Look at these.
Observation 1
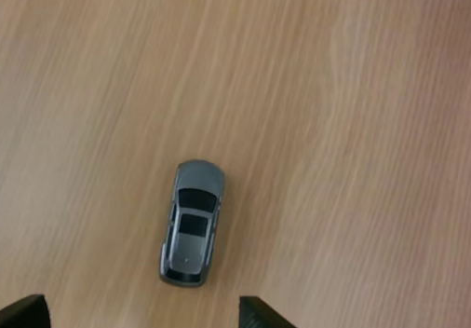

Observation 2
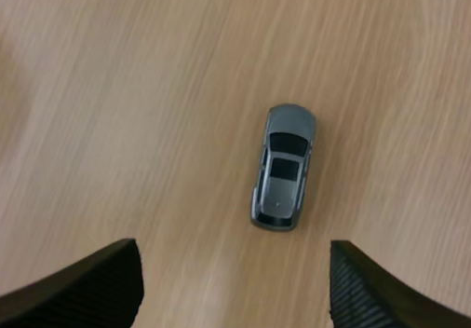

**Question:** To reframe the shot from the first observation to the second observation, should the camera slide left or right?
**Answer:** left

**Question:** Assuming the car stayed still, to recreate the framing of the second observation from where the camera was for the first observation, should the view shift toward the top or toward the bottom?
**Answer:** toward the bottom

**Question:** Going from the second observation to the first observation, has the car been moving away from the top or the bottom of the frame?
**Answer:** the top

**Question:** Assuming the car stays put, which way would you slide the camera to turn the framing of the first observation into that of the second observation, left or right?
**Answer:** left

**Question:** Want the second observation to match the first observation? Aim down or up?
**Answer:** up

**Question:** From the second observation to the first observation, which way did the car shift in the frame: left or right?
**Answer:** left

